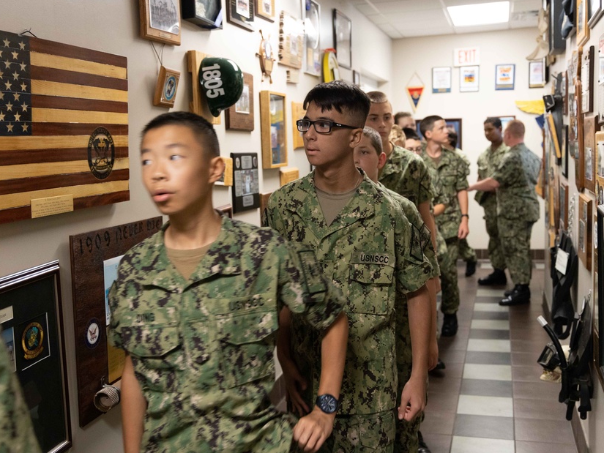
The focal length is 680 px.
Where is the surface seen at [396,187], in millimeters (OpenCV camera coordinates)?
(465, -191, 3360)

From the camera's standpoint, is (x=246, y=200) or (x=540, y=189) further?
(x=540, y=189)

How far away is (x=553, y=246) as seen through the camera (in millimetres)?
4715

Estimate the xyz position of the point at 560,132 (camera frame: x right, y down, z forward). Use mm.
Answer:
(1760, -643, 4670)

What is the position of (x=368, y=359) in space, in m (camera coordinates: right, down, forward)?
(0.20, 0.40, 2.05)

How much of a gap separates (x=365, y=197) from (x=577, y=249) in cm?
166

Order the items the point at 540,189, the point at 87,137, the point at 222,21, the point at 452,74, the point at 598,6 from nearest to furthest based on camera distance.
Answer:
1. the point at 87,137
2. the point at 598,6
3. the point at 222,21
4. the point at 540,189
5. the point at 452,74

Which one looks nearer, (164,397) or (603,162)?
(164,397)

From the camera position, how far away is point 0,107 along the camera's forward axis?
166 cm

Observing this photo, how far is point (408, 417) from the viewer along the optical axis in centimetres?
208

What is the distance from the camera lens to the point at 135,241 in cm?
238

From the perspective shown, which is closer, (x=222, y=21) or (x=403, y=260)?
(x=403, y=260)

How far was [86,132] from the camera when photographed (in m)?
2.02

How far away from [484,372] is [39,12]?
3600 millimetres

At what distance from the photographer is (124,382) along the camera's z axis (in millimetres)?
1409

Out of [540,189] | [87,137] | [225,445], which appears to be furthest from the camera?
[540,189]

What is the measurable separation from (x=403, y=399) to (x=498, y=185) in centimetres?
484

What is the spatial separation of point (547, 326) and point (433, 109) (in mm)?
6750

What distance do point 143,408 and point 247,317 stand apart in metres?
0.30

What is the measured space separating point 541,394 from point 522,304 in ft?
7.85

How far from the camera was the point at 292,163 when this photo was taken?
4364 millimetres

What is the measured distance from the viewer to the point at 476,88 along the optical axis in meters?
8.87

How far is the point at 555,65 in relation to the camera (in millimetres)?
5514
